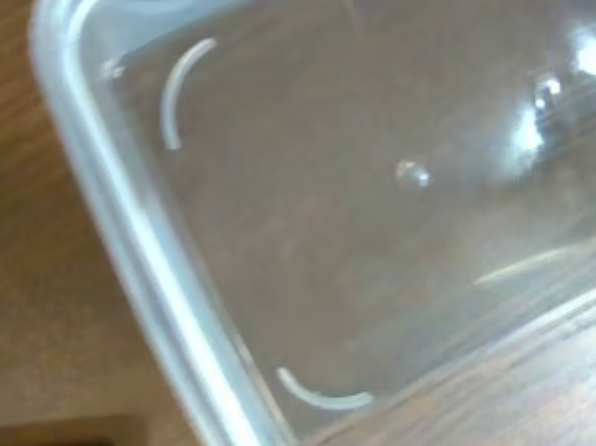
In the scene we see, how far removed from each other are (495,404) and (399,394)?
0.139 feet

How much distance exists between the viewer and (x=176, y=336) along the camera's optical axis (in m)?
0.235

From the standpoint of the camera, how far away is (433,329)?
26.1 centimetres

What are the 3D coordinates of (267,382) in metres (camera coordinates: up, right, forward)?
(-0.061, -0.012, 0.247)

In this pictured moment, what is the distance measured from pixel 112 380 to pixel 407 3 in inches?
6.74

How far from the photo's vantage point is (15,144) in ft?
0.696

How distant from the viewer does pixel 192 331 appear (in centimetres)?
23.6

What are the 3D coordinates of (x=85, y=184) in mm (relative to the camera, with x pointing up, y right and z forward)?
(13, -73, 220)

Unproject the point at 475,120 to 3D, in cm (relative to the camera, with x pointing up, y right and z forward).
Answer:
(3.8, 6.4, 25.2)

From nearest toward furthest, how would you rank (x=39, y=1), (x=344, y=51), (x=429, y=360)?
(x=39, y=1) → (x=344, y=51) → (x=429, y=360)

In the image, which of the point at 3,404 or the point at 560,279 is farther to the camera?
the point at 560,279

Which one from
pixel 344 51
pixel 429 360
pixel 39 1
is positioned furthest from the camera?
pixel 429 360

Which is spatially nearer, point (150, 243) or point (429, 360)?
point (150, 243)

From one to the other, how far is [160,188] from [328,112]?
6.5 centimetres

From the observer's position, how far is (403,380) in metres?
0.261

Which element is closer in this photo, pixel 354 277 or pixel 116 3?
pixel 116 3

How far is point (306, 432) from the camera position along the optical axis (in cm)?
25.4

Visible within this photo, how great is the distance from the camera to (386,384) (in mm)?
259

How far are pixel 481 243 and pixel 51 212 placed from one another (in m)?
0.160

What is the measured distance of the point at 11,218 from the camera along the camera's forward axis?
0.705 ft

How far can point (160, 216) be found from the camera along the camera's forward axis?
228mm

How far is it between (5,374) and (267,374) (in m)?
0.096

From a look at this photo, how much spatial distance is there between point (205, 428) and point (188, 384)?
1.9cm
